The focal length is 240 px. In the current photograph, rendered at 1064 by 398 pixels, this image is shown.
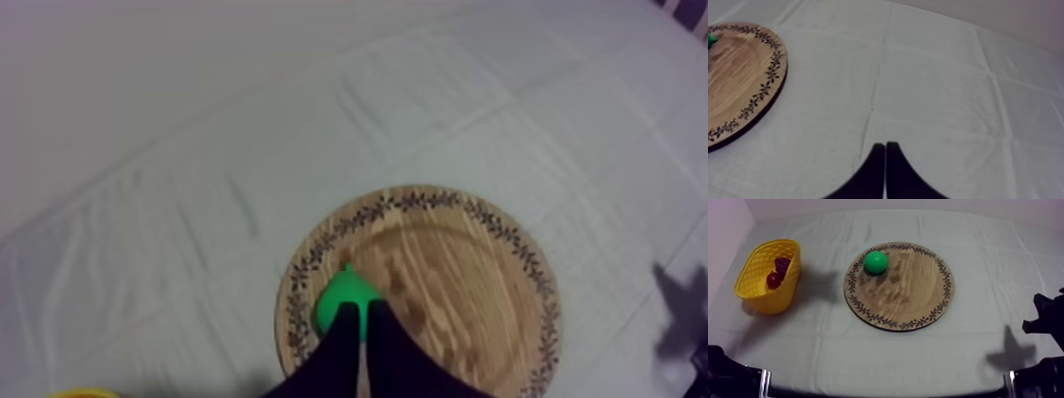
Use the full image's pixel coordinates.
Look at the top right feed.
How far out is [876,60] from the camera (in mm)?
420

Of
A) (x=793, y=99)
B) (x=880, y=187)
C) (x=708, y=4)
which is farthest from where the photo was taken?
(x=708, y=4)

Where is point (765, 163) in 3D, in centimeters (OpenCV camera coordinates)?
(-14.2, 7.6, 25.3)

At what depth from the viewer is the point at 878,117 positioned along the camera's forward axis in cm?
33.6

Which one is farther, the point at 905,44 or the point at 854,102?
the point at 905,44

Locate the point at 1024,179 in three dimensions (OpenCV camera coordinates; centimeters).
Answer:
(20.7, 12.2, 30.6)

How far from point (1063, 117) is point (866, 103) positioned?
16.45 inches

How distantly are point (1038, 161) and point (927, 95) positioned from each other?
0.22 meters

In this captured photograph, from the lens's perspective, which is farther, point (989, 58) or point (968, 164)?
point (989, 58)

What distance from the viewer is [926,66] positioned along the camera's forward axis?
438 millimetres

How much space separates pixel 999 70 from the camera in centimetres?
48.4

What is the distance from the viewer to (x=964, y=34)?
21.73 inches

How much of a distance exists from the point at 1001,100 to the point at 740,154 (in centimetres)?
42.9

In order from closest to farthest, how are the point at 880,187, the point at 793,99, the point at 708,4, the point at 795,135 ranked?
the point at 880,187 < the point at 795,135 < the point at 793,99 < the point at 708,4

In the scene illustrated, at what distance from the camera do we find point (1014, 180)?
30.2 centimetres

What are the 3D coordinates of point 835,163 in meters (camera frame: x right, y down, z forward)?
(-0.060, 0.076, 0.275)

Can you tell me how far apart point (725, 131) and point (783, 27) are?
10.28 inches

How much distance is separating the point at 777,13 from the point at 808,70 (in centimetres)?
21.0

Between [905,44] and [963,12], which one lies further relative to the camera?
[963,12]

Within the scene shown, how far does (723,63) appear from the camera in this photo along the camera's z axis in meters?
0.34

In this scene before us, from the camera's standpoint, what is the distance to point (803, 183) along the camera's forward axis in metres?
0.25

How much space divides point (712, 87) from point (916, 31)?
0.42 meters

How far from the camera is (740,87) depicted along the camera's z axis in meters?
0.31
